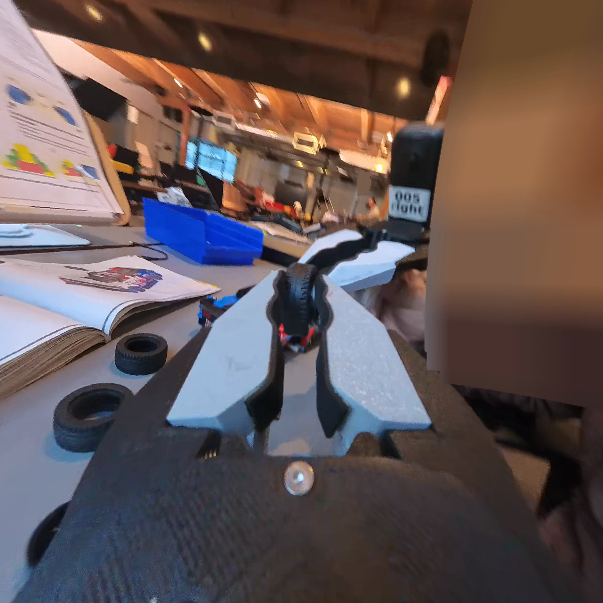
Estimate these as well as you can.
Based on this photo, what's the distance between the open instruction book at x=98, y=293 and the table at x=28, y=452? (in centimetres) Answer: about 17.6 centimetres
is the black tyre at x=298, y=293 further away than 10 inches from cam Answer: no
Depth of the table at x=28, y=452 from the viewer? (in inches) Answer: about 6.1 inches
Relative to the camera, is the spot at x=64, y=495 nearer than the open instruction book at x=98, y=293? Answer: yes
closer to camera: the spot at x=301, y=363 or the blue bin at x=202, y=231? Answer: the spot at x=301, y=363
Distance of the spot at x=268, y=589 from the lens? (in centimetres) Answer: about 3.8 centimetres
